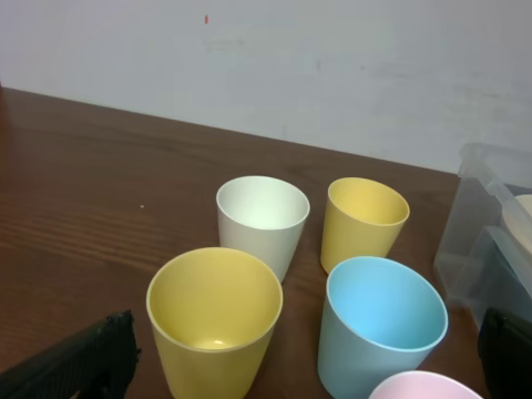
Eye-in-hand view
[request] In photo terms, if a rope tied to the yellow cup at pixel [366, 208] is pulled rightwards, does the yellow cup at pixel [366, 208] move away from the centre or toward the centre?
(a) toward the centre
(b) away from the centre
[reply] b
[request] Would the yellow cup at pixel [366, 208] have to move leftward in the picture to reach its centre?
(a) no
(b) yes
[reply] b
